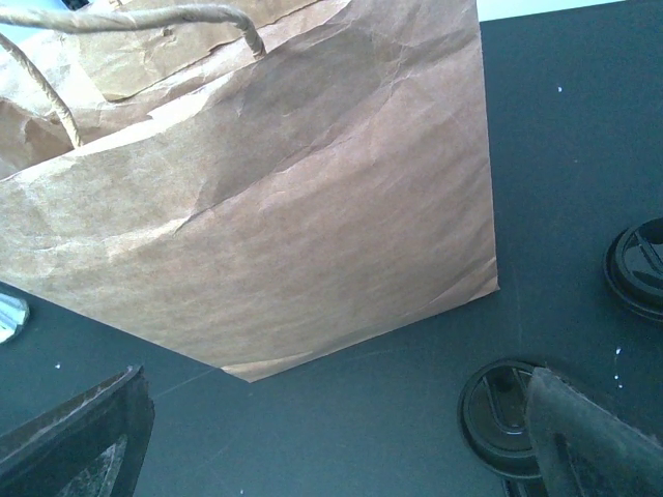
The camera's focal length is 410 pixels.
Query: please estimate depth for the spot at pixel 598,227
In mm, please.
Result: 369
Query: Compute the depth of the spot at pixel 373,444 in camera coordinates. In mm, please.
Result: 342
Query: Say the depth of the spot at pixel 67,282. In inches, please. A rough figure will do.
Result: 8
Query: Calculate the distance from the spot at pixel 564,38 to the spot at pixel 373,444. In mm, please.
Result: 528
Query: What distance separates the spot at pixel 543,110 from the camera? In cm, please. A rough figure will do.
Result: 46
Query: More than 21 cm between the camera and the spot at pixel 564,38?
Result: yep
